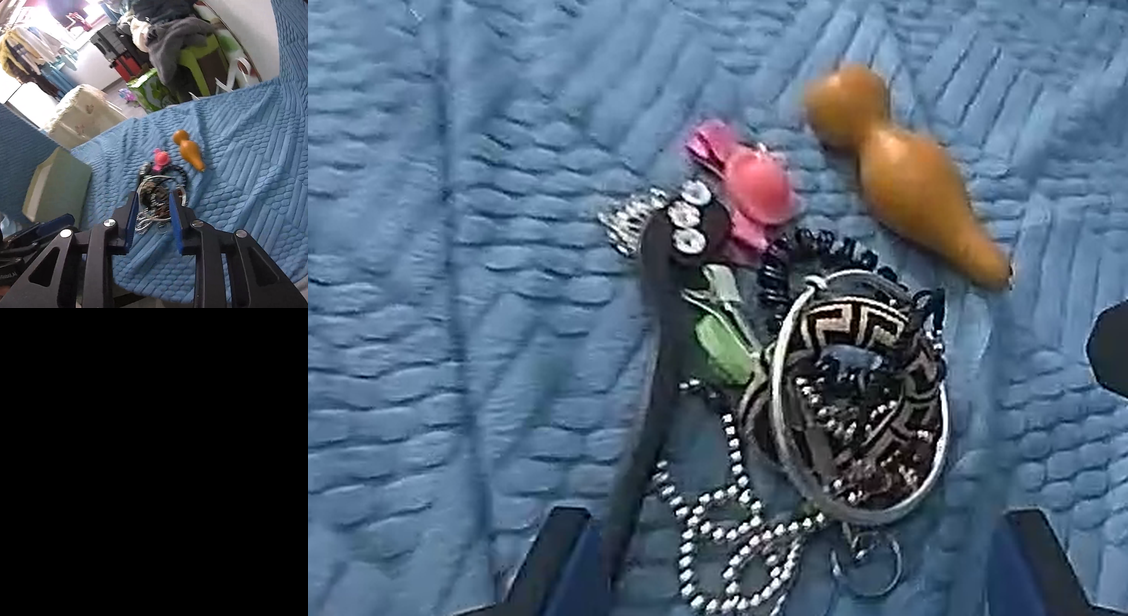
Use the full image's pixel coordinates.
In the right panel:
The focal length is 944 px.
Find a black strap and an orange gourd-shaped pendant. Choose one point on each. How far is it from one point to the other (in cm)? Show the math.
Black strap: at (653, 392), depth ≈ 22.4 cm
Orange gourd-shaped pendant: at (913, 190), depth ≈ 28.3 cm
Gap across the image ≈ 8.8 cm
Depth gap = 28.3 − 22.4 = 5.9 cm
Distance = √(gap across the image² + depth gap²) = √(8.8² + 5.9²) = 10.6 cm
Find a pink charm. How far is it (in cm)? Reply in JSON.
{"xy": [745, 184], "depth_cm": 26.8}
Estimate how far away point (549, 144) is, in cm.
26.3
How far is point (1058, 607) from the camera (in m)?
0.097
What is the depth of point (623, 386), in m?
0.232
